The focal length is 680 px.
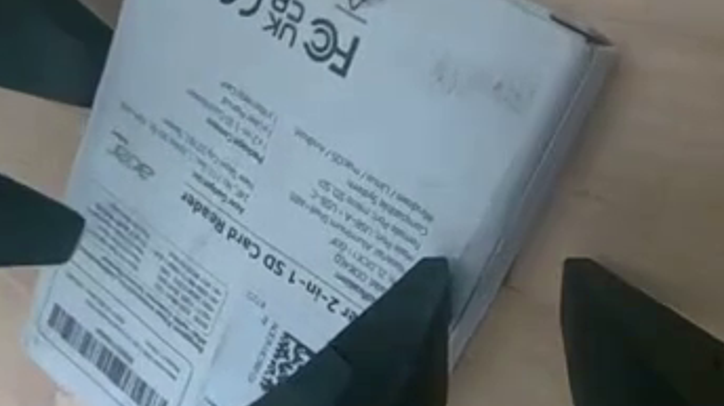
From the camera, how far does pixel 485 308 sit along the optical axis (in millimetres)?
113

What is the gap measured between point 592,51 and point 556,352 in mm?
48

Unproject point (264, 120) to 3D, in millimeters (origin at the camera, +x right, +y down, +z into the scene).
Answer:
(-17, -14, 122)

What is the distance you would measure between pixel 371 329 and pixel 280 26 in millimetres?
61

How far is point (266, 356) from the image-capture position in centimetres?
12.7

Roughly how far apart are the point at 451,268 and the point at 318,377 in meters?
0.040

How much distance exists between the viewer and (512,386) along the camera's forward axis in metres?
0.115

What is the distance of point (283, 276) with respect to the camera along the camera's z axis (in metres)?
0.123

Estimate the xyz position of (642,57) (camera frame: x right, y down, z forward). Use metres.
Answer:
(0.041, -0.021, 0.096)

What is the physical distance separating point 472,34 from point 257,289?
0.194 ft

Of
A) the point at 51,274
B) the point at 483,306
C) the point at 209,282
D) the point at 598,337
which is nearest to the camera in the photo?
the point at 598,337

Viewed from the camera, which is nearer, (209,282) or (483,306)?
(483,306)

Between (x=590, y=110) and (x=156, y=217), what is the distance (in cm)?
8.4

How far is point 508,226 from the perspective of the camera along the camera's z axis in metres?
0.103

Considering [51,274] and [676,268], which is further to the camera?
[51,274]

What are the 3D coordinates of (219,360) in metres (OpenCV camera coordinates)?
(-0.026, 0.029, 0.132)

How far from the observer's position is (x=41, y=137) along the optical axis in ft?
0.592

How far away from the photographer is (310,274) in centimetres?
12.0

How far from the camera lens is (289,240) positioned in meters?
0.121

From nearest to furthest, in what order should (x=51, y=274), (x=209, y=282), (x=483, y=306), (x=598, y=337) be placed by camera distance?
(x=598, y=337) → (x=483, y=306) → (x=209, y=282) → (x=51, y=274)

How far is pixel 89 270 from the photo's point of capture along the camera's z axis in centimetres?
14.8

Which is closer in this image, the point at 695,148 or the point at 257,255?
the point at 695,148
